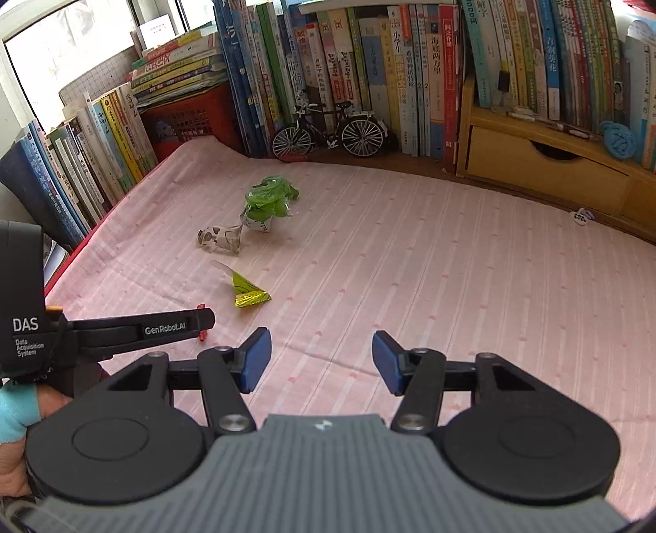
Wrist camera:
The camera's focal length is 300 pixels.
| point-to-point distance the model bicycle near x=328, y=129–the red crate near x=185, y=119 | 279 mm |
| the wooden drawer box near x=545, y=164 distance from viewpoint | 300 mm |
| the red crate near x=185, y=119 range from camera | 490 mm |
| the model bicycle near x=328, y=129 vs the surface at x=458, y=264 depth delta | 157 mm |
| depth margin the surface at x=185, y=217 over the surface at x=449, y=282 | 146 mm |
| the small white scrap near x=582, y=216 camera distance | 293 mm |
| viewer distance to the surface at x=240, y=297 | 293 mm |
